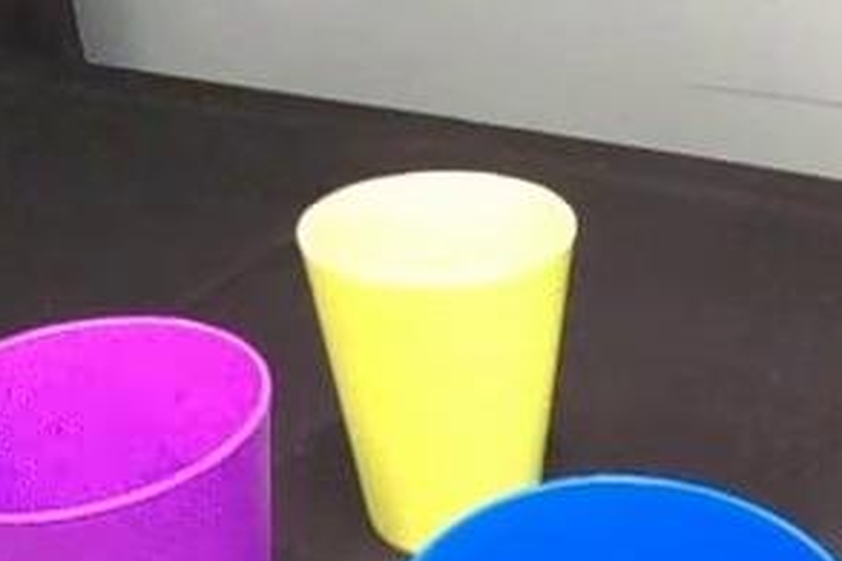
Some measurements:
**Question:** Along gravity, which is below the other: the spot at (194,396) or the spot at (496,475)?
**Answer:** the spot at (496,475)

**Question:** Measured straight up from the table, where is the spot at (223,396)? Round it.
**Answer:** about 7 cm

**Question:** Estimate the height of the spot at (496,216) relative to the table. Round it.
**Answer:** about 7 cm

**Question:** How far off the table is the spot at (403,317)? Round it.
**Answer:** about 7 cm

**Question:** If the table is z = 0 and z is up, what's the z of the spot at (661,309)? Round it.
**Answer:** about 0 cm

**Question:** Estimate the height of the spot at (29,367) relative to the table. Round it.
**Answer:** about 7 cm

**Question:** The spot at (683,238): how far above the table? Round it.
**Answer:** about 0 cm

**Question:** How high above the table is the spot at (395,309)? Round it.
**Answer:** about 8 cm

